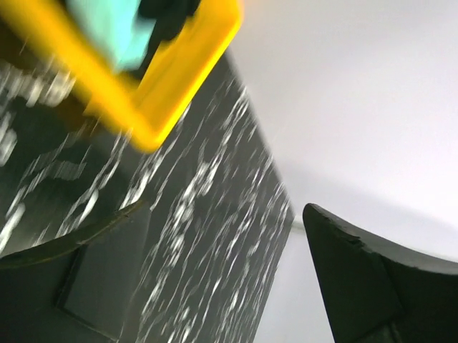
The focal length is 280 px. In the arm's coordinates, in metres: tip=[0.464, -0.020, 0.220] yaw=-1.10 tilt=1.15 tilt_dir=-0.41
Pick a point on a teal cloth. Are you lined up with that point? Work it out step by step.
Teal cloth: pixel (119, 35)
Where the gripper would land, going straight down: (31, 165)
Error right in the image ≈ 0.064 m
Error up in the image ≈ 0.114 m
Image right, in the arm's axes = (cos(yaw), sin(yaw)) = (cos(-1.10), sin(-1.10)) = (0.454, -0.891)
Image up, in the arm's axes = (-sin(yaw), cos(yaw)) = (0.891, 0.454)
Move = error right · image right + error up · image up = 0.064 · (0.454, -0.891) + 0.114 · (0.891, 0.454) = (0.131, -0.005) m
Goal = tip + move = (0.464, -0.020) + (0.131, -0.005) = (0.595, -0.025) m
Length of the move = √(0.131² + (-0.005)²) = 0.131 m
Lined up (within 0.02 m)? 0.131 ≥ 0.02, so no
